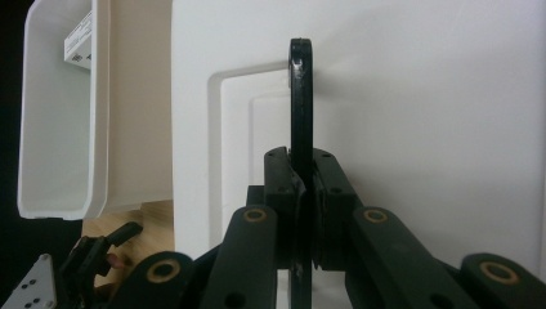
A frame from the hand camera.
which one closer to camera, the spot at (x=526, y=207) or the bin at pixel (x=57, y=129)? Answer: spot at (x=526, y=207)
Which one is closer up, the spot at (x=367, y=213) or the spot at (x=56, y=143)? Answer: spot at (x=367, y=213)
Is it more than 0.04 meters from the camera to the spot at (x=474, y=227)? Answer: Yes
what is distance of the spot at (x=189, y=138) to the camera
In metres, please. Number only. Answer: 0.173
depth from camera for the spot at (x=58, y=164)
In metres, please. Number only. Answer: 0.332
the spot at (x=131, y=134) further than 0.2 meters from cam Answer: Yes
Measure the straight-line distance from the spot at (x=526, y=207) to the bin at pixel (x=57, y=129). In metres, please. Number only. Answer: 0.423
